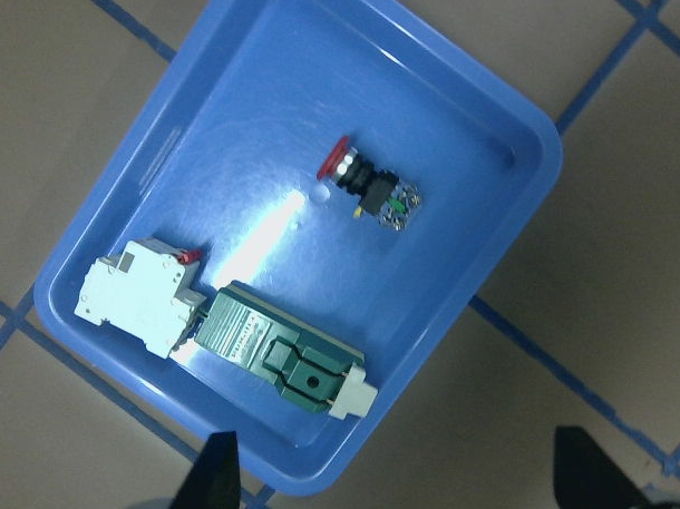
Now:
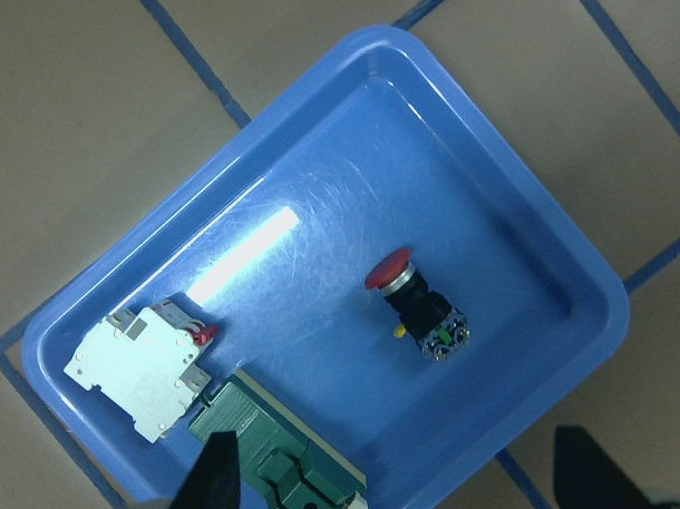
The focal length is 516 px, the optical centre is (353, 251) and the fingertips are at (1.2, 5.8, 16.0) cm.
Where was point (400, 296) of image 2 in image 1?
[349, 179]
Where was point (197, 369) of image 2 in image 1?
[192, 291]
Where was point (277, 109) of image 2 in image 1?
[196, 37]
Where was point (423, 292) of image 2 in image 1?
[368, 170]
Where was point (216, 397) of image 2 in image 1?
[212, 307]
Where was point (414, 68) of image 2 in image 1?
out of view
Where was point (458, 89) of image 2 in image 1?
out of view
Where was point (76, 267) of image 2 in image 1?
[66, 229]
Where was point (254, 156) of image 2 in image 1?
[190, 86]
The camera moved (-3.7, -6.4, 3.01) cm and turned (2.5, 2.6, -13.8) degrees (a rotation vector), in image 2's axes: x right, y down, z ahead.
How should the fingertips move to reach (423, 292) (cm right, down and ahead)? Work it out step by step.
In image 1: (368, 170)
Lens distortion: small
Without the rotation = (368, 170) rotated by (-2.5, -2.6, 13.8) degrees = (361, 196)
Shift in y = 196 - 292 = -96 px
Pixels from centre = 196 - 251 = -55 px
Depth = (focal length × move down - pixels from centre × move ahead) / shift = (516 × (-6.4) - (-55) × 3.01) / (-96) = (-3302.4 - (-165.55)) / (-96) = -3136.85 / (-96) = 32.7 cm
Right of the camera = (x - centre x) × depth / focal length = (423 - 353) × 32.7 / 516 = 4.4 cm
Down from the camera = (y - centre y) × depth / focal length = (292 - 251) × 32.7 / 516 = 2.6 cm
Offset = (right, down, depth) - fingertips = (4.4, 2.6, 32.7) - (1.2, 5.8, 16.0) = (3.2, -3.2, 16.7) cm
Would the fingertips close on that exact spot? no
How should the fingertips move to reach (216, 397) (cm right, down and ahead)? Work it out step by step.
In image 1: (212, 307)
Lens distortion: small
Without the rotation = (212, 307) rotated by (-2.5, -2.6, 13.8) degrees = (174, 292)
Shift in y = 292 - 397 = -105 px
Pixels from centre = 292 - 251 = 41 px
Depth = (focal length × move down - pixels from centre × move ahead) / shift = (516 × (-6.4) - 41 × 3.01) / (-105) = (-3302.4 - 123.41) / (-105) = -3425.81 / (-105) = 32.6 cm
Right of the camera = (x - centre x) × depth / focal length = (216 - 353) × 32.6 / 516 = -8.7 cm
Down from the camera = (y - centre y) × depth / focal length = (397 - 251) × 32.6 / 516 = 9.2 cm
Offset = (right, down, depth) - fingertips = (-8.7, 9.2, 32.6) - (1.2, 5.8, 16.0) = (-9.9, 3.4, 16.6) cm
Would the fingertips close on that exact spot? no
